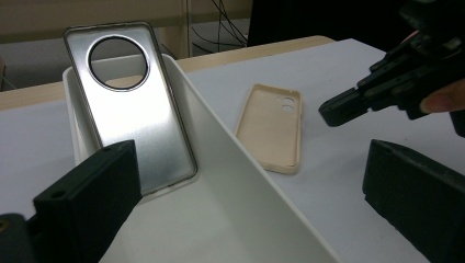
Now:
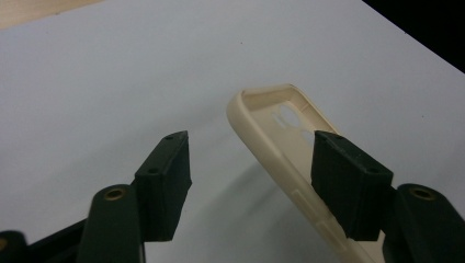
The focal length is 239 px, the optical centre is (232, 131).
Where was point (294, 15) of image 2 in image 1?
[361, 70]
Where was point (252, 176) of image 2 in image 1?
[353, 142]
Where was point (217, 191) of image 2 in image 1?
[331, 145]
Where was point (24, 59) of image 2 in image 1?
[213, 83]
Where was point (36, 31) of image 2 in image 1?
[216, 73]
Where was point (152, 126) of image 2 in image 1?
[286, 113]
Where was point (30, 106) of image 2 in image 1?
[220, 100]
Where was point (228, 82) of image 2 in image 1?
[326, 99]
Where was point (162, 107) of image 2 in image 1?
[289, 106]
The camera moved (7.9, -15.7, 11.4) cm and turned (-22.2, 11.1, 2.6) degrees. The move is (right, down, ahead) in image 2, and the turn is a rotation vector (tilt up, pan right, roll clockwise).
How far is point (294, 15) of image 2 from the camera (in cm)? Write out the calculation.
Match in image 1: (361, 70)
Lens distortion: small
Without the rotation = (361, 70) rotated by (22.2, -11.1, -2.6) degrees = (319, -40)
Parallax in y = -40 - 15 = -55 px
Pixels from centre = -40 - 131 = -171 px
Depth = (focal length * move down - pixels from centre * move ahead) / parallax = (239 * (-15.7) - (-171) * 11.4) / (-55) = (-3752.3 - (-1949.4)) / (-55) = -1802.9 / (-55) = 32.8 cm
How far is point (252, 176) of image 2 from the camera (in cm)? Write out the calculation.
Match in image 1: (353, 142)
Lens distortion: small
Without the rotation = (353, 142) rotated by (22.2, -11.1, -2.6) degrees = (303, 44)
Parallax in y = 44 - 176 = -132 px
Pixels from centre = 44 - 131 = -87 px
Depth = (focal length * move down - pixels from centre * move ahead) / parallax = (239 * (-15.7) - (-87) * 11.4) / (-132) = (-3752.3 - (-991.8)) / (-132) = -2760.5 / (-132) = 20.9 cm
